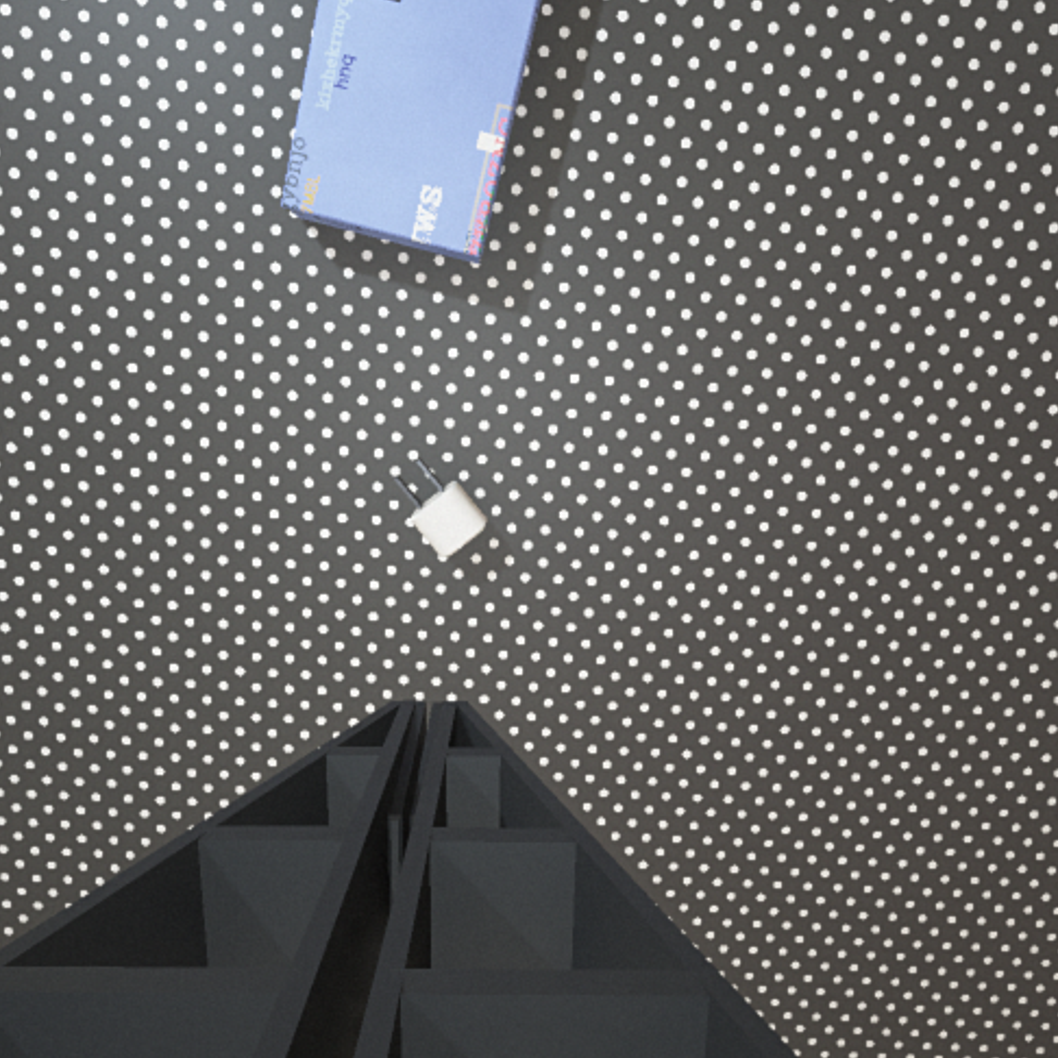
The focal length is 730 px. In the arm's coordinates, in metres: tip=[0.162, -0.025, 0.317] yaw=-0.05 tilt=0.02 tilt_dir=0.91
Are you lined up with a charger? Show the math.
Charger: pixel (445, 514)
Where the gripper would land: (477, 467)
Error right in the image: about -0.013 m
Error up in the image: about -0.018 m
Image right, in the arm's axes = (cos(yaw), sin(yaw)) = (cos(-0.05), sin(-0.05)) = (0.999, -0.050)
Image up, in the arm's axes = (-sin(yaw), cos(yaw)) = (0.050, 0.999)
Move = error right * image right + error up * image up = -0.013 * (0.999, -0.050) + (-0.018) * (0.050, 0.999) = (-0.014, -0.017) m
Target = tip + move = (0.162, -0.025) + (-0.014, -0.017) = (0.148, -0.042) m
Length of the move = sqrt((-0.014)^2 + (-0.017)^2) = 0.022 m
Lined up (within 0.02 m)? 0.022 >= 0.02, so no
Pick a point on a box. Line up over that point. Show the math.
Box: pixel (419, 62)
Where the gripper would land: (477, 467)
Error right in the image: about -0.023 m
Error up in the image: about 0.161 m
Image right, in the arm's axes = (cos(yaw), sin(yaw)) = (cos(-0.05), sin(-0.05)) = (0.999, -0.050)
Image up, in the arm's axes = (-sin(yaw), cos(yaw)) = (0.050, 0.999)
Move = error right * image right + error up * image up = -0.023 * (0.999, -0.050) + 0.161 * (0.050, 0.999) = (-0.015, 0.162) m
Target = tip + move = (0.162, -0.025) + (-0.015, 0.162) = (0.147, 0.137) m
Length of the move = sqrt((-0.015)^2 + 0.162^2) = 0.163 m
Lined up before moving (within 0.02 m)? 0.163 >= 0.02, so no
